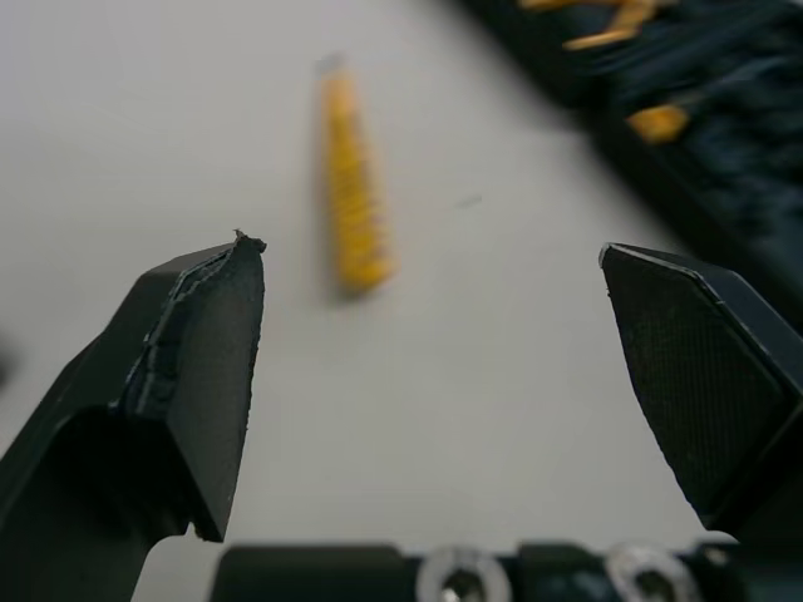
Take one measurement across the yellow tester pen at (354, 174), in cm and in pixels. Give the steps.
True span ≈ 2.0 cm
Endpoints: (327, 178), (372, 172)
Span in the image = √((372 - 327)² + (178 - 172)²) = 45 px
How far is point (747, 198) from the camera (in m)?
0.237
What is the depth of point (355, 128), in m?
0.229
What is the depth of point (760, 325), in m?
0.062
